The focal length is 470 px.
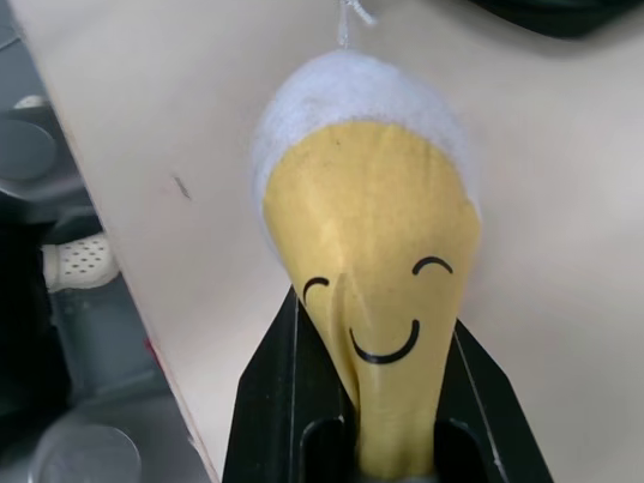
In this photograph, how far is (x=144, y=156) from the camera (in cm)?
20.7

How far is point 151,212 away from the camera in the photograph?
199mm

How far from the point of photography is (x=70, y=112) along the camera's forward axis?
22.6 cm

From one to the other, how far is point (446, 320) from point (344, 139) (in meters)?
0.029

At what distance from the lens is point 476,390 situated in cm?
6.4

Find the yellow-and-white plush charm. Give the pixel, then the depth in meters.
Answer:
(363, 188), 0.065 meters

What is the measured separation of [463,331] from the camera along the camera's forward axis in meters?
0.072

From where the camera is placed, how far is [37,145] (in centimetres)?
35.7

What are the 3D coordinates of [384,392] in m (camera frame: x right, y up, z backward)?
(0.008, -0.019, -0.059)

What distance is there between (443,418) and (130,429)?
0.289 meters

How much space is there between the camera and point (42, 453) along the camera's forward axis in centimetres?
25.8

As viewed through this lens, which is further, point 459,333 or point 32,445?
point 32,445

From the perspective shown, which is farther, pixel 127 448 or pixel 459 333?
pixel 127 448

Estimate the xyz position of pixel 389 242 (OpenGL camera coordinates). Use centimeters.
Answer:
(0.9, 0.0, -6.2)

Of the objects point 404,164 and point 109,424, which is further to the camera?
point 109,424

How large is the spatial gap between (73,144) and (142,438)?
0.188 meters

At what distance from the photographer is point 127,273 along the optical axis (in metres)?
0.194
